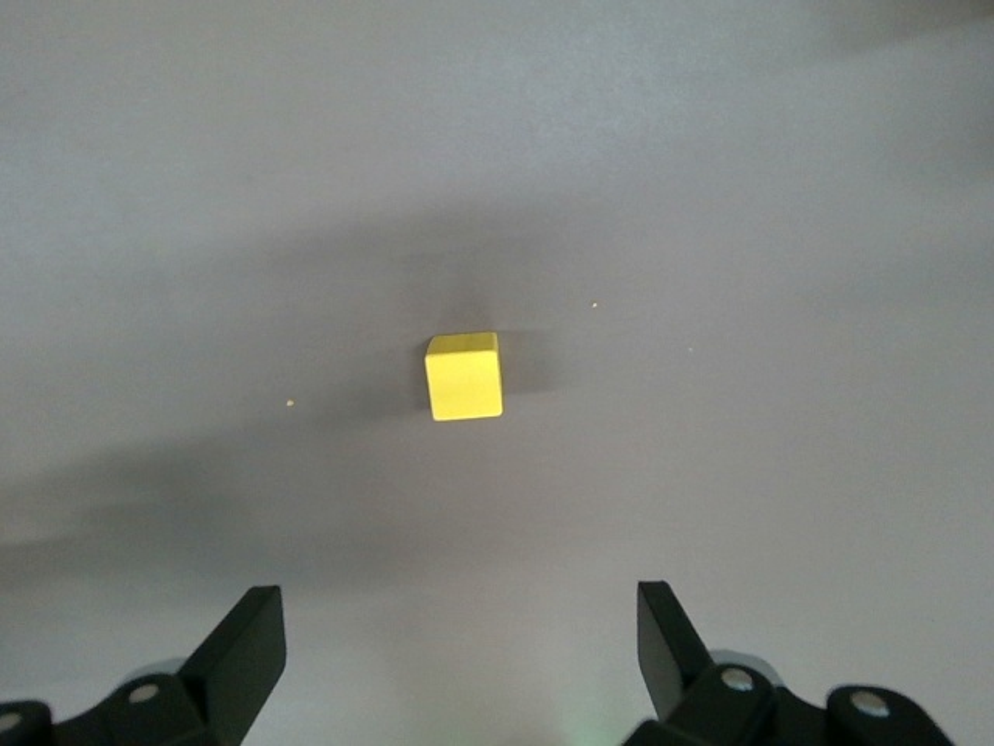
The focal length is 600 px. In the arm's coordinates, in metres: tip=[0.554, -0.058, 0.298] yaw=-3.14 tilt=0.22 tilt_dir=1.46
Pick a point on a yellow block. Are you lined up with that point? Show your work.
Yellow block: pixel (460, 361)
Going straight down, the gripper lands at: (492, 321)
Gap right in the picture ≈ -0.020 m
Gap up in the picture ≈ -0.015 m
Picture right, in the arm's axes = (cos(yaw), sin(yaw)) = (cos(-3.14), sin(-3.14)) = (-1.000, -0.002)
Picture up, in the arm's axes = (-sin(yaw), cos(yaw)) = (0.002, -1.000)
Move = gap right × picture right + gap up × picture up = -0.020 × (-1.000, -0.002) + (-0.015) × (0.002, -1.000) = (0.020, 0.015) m
Target = tip + move = (0.554, -0.058) + (0.020, 0.015) = (0.574, -0.043) m
Length of the move = √(0.020² + 0.015²) = 0.025 m
Lined up (within 0.02 m)? 0.025 ≥ 0.02, so no
